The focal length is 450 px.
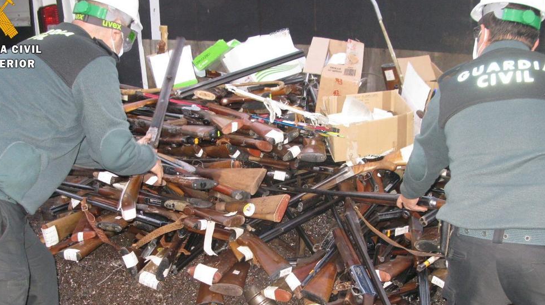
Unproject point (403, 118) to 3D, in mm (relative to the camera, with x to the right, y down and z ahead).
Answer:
(1132, -299, 3879)

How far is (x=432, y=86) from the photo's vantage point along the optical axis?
15.5 ft

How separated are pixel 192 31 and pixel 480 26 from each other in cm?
732

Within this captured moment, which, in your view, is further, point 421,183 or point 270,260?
point 270,260

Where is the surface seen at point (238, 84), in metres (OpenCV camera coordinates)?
(-0.36, -0.71, 4.78)

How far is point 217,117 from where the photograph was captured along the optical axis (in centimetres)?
391

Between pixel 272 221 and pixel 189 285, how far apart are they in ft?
2.70

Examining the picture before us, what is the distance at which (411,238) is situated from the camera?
10.3 ft

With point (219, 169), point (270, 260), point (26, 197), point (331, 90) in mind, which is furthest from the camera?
point (331, 90)

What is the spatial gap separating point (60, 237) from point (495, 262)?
3.20 meters

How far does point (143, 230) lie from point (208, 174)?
777mm

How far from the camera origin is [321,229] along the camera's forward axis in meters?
3.80

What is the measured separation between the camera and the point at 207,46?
28.9 feet

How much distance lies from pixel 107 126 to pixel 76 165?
849 mm

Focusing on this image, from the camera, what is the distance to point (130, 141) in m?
2.54

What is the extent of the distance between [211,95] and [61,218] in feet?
5.58

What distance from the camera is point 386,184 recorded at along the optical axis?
3.81 metres

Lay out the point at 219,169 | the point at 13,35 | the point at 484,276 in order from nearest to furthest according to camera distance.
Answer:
the point at 484,276, the point at 219,169, the point at 13,35

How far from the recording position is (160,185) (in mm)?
3527

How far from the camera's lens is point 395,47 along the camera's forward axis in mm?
6176

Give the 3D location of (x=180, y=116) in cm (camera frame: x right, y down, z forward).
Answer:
(-88, -34, 439)

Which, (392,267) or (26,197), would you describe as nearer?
(26,197)

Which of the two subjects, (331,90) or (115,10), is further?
(331,90)
